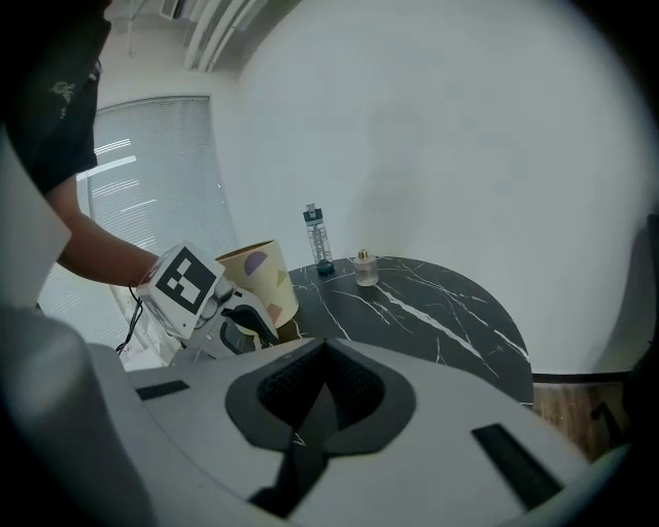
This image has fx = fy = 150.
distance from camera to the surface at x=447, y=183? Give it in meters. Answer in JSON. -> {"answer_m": 0.449}
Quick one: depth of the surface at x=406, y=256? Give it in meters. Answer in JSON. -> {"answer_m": 0.642}
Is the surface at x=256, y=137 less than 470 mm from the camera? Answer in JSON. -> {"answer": false}
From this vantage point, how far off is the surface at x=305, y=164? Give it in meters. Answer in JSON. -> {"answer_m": 0.791}
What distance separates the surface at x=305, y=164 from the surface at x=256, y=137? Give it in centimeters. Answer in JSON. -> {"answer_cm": 57.6}
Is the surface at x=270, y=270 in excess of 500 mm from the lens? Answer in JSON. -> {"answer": false}
